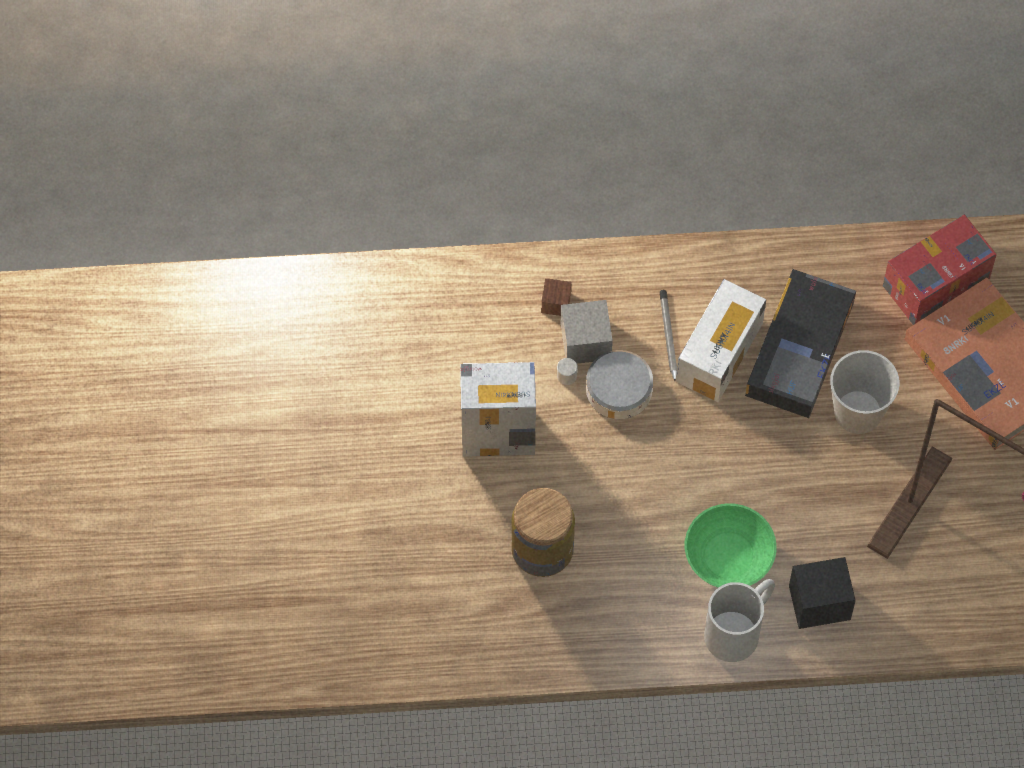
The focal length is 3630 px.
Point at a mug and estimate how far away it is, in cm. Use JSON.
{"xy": [736, 619], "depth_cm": 451.3}
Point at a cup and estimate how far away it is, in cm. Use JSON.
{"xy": [863, 390], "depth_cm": 463.6}
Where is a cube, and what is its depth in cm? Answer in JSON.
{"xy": [586, 330], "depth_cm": 461.4}
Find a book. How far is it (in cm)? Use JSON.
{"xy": [977, 357], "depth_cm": 463.0}
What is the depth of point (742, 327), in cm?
459.8
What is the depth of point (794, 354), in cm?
462.2
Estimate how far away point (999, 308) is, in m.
4.659
